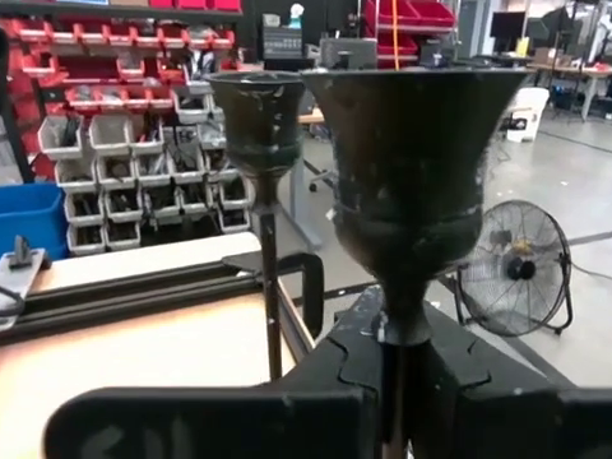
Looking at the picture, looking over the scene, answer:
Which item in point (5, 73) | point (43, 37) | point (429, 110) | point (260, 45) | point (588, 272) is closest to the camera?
point (429, 110)

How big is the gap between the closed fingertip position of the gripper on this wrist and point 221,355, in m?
0.395

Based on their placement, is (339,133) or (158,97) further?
(158,97)

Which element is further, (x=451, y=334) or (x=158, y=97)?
(x=158, y=97)

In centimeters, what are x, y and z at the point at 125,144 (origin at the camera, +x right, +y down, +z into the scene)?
(-80.0, -37.9, 193.1)

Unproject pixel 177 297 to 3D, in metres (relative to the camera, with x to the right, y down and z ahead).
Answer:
(-0.161, 0.087, 0.543)

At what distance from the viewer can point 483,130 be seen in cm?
7.3

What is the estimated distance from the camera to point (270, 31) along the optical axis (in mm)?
4486

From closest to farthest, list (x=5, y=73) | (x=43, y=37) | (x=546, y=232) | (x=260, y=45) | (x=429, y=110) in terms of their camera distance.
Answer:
(x=429, y=110) < (x=5, y=73) < (x=546, y=232) < (x=43, y=37) < (x=260, y=45)

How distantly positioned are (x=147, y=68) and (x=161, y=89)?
0.105m

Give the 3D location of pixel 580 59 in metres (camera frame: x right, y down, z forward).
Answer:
(3.657, -2.271, 5.159)

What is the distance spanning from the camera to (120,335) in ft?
1.642

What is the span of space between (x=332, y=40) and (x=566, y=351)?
8.103 ft

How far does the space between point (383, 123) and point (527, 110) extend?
17.261 feet

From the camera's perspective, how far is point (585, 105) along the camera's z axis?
5.449 meters

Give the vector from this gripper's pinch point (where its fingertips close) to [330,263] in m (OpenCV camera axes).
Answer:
(0.120, 0.165, 2.153)

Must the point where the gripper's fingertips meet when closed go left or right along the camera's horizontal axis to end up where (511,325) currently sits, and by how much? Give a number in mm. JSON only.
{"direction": "right", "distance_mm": 834}

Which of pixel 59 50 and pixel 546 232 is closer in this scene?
pixel 546 232

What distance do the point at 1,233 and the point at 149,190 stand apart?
62.0 cm

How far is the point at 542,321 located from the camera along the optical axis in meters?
1.633

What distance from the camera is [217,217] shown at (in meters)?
2.209

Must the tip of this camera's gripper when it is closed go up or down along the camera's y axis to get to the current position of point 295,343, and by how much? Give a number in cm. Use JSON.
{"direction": "down", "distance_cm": 10.6}

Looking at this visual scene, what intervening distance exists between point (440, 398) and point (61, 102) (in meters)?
2.233

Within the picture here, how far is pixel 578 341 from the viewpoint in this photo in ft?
5.518

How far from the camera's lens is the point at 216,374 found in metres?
0.441

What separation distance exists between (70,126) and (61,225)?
0.447 m

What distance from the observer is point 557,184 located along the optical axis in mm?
3480
